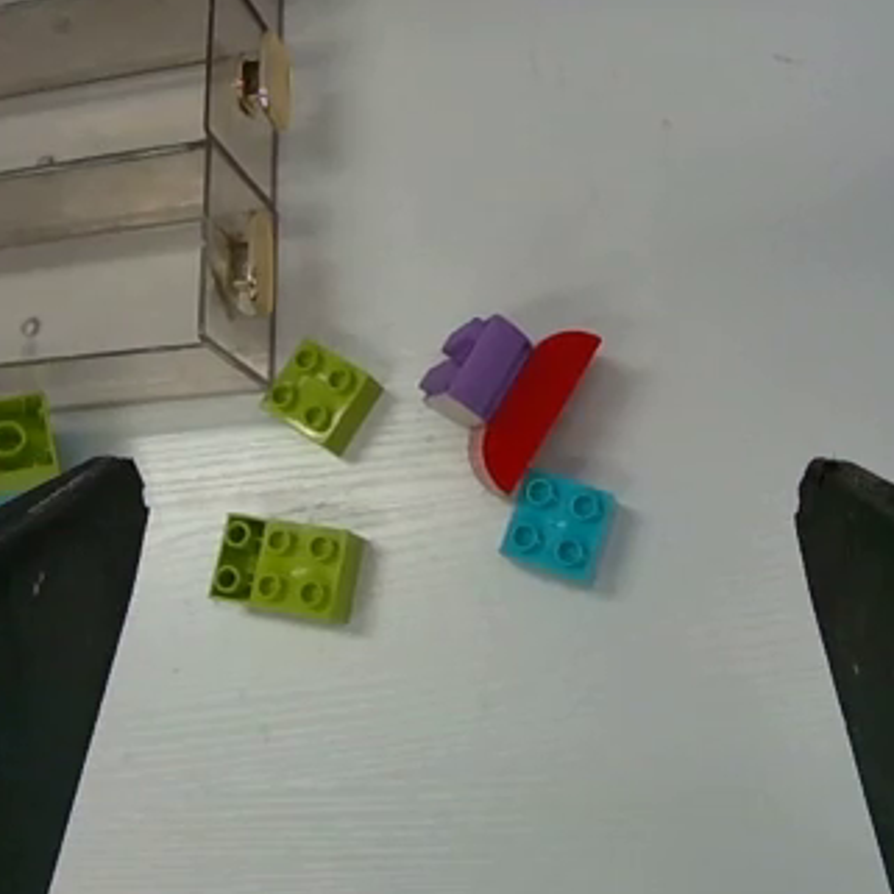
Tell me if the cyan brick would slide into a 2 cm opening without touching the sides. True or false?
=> False.
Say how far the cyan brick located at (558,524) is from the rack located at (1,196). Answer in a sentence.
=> I get 25.7 cm.
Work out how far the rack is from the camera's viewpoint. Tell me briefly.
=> Around 43.9 cm.
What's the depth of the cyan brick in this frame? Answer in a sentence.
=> The depth is 37.4 cm.
